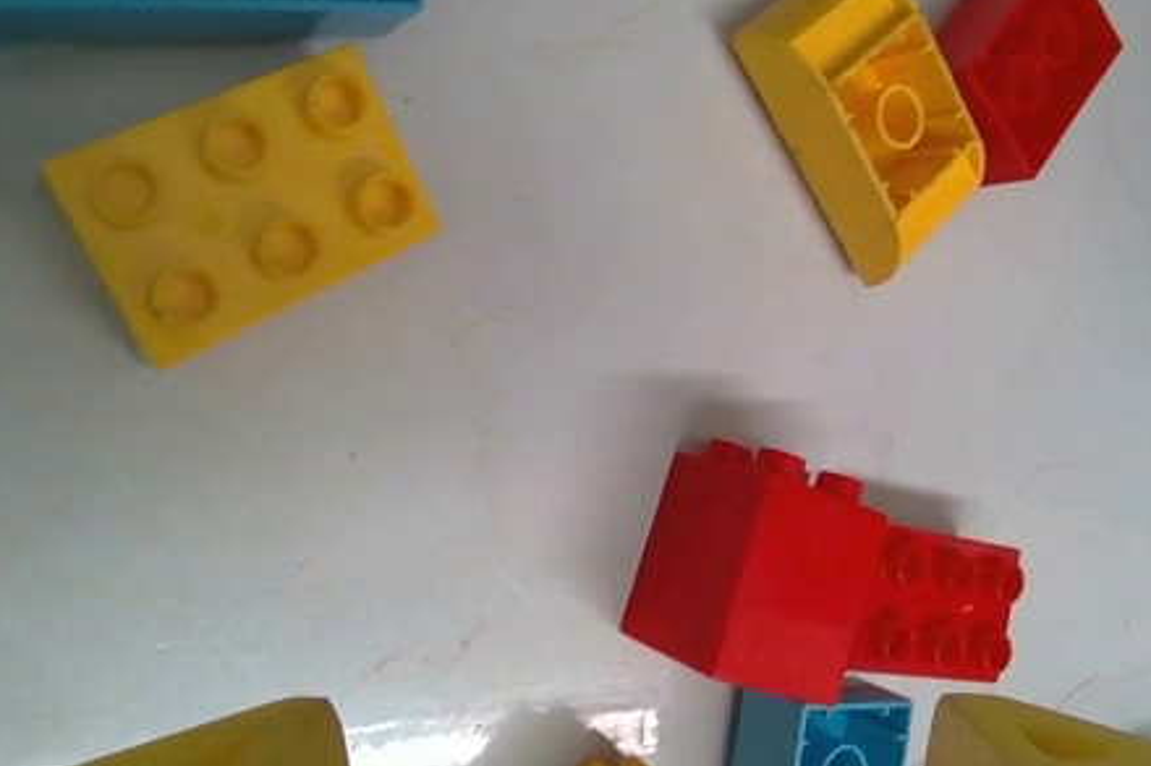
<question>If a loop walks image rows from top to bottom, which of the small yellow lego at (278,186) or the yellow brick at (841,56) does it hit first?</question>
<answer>the yellow brick</answer>
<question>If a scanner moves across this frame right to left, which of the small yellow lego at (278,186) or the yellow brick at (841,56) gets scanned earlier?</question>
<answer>the yellow brick</answer>
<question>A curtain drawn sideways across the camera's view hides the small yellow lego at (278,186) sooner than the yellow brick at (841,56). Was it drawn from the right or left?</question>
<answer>left</answer>
